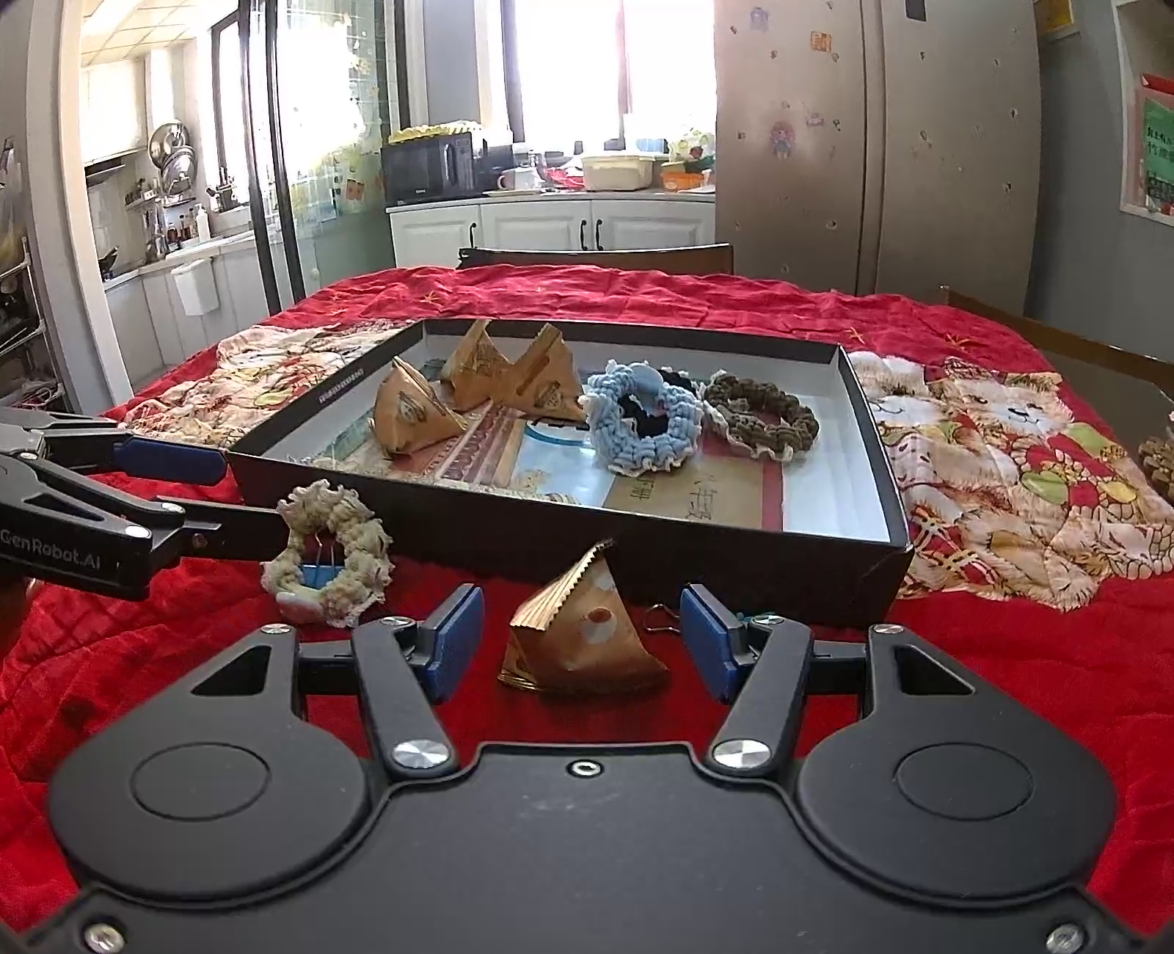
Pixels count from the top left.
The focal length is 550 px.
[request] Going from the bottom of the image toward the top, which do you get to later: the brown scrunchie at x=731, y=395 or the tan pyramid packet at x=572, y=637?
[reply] the brown scrunchie
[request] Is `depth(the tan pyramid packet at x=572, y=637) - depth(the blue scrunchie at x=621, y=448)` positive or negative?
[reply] negative
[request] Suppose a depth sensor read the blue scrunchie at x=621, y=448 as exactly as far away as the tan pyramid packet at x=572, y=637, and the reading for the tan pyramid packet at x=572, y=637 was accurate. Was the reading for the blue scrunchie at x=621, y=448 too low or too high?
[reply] too low
